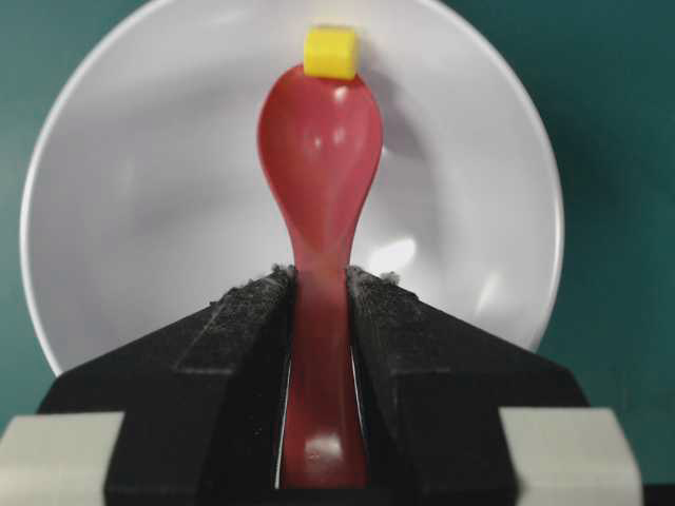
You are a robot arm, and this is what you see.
How far away from the viewer does the point at x=256, y=56 sit?
Answer: 22cm.
Locate a white bowl with one point.
Answer: x=128, y=211
